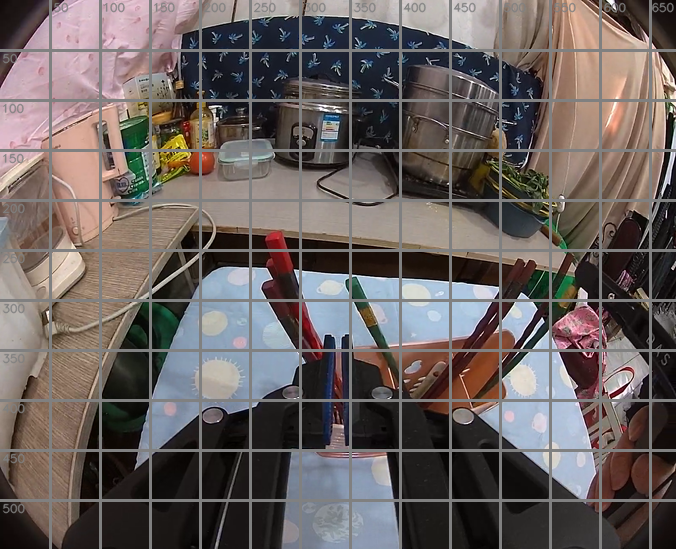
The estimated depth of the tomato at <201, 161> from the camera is 0.60 m.
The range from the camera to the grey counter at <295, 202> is 0.56 m.
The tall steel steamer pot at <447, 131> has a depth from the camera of 0.52 m.
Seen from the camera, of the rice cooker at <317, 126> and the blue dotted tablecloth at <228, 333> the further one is the rice cooker.
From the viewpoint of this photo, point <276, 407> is 0.07 m away.
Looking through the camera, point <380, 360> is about 0.20 m away.
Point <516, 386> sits 0.31 m from the camera.
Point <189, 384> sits 0.27 m from the camera.
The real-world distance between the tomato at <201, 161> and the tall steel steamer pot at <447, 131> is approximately 0.65 m.
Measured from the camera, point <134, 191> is 0.47 m away.
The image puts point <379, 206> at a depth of 0.59 m.
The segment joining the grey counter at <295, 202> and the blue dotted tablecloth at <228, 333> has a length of 0.33 m.
